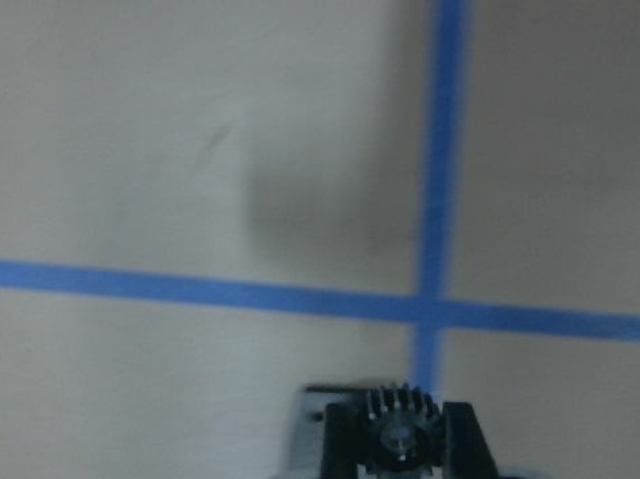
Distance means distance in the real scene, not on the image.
point-to-point distance point x=108, y=341–point x=148, y=431: 3.8 centimeters
point x=62, y=397 camera depth: 23.7 centimeters
straight-line distance point x=186, y=432 to point x=530, y=190: 15.2 centimeters
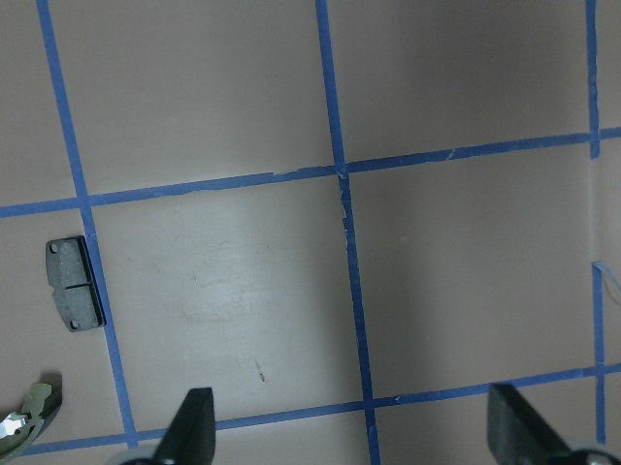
point-to-point distance point x=350, y=424–point x=35, y=252: 35.1 centimeters
point x=192, y=64 camera depth: 40.2 centimeters
straight-line distance point x=461, y=159 to point x=192, y=64: 26.2 centimeters
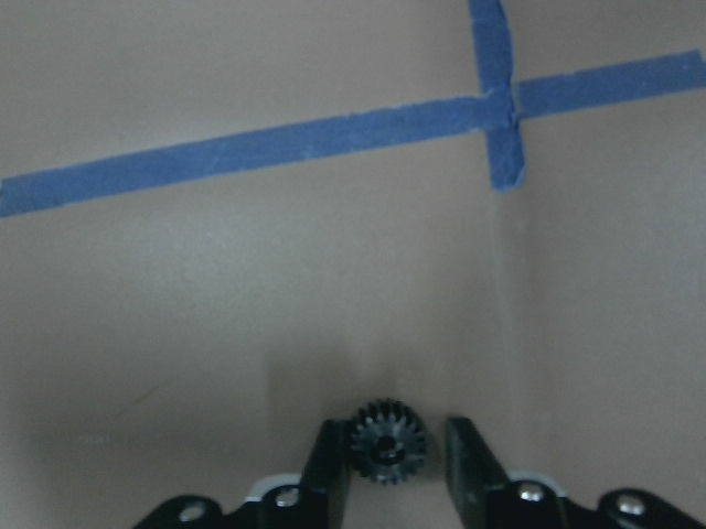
point-to-point distance point x=171, y=176–point x=459, y=22: 8.7 centimeters
point x=310, y=335 camera depth: 14.7 centimeters
straight-line distance point x=449, y=212 to point x=320, y=354: 5.5 centimeters
